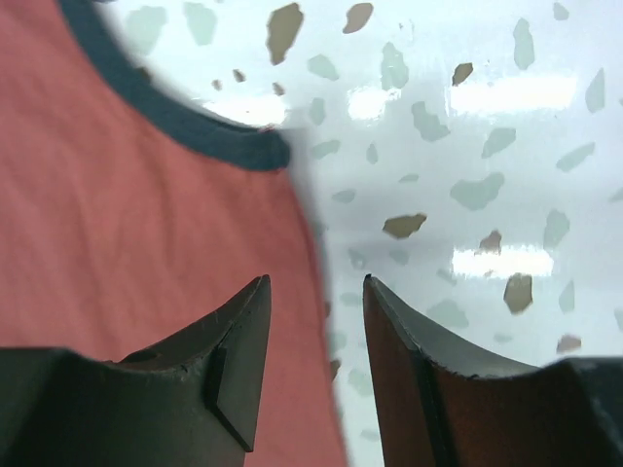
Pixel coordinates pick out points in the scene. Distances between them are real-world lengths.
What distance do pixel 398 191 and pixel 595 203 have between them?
0.080 metres

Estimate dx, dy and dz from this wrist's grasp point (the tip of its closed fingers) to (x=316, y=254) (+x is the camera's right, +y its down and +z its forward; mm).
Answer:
(0, -11, 41)

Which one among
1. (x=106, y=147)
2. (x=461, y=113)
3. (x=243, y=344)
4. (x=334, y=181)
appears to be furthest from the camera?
(x=106, y=147)

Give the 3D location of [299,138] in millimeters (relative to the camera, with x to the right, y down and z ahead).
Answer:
(-9, -46, 175)

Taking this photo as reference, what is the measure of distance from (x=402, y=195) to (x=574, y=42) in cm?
8.5

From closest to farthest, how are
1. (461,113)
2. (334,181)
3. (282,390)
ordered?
(461,113), (334,181), (282,390)

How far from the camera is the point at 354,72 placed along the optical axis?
0.162m

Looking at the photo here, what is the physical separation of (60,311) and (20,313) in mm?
34

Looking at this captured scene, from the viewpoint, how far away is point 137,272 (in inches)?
8.58

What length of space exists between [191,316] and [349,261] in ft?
0.326

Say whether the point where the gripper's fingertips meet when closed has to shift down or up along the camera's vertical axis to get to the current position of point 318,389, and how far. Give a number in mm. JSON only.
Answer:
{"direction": "down", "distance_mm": 66}

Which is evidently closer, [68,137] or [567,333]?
[567,333]

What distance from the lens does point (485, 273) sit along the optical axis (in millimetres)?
175

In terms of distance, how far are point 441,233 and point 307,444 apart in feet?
0.494

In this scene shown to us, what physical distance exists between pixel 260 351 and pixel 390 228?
0.088 m

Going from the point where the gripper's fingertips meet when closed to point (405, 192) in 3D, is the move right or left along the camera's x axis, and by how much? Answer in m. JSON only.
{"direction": "right", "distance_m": 0.040}

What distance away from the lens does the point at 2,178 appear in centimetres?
22.0

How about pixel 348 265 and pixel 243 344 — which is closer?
pixel 243 344

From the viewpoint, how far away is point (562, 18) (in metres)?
0.141

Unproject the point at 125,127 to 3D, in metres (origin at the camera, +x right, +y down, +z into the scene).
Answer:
(-0.098, -0.057, 0.192)

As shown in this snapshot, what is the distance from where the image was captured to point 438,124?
0.528 feet

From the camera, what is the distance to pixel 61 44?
187mm

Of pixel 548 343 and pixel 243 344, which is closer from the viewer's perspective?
pixel 243 344

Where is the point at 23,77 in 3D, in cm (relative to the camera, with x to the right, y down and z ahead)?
(-15.4, -8.4, 19.7)

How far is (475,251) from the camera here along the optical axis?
17.3 centimetres

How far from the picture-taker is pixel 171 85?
0.181m

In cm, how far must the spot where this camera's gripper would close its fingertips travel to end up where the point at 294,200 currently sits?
5.2
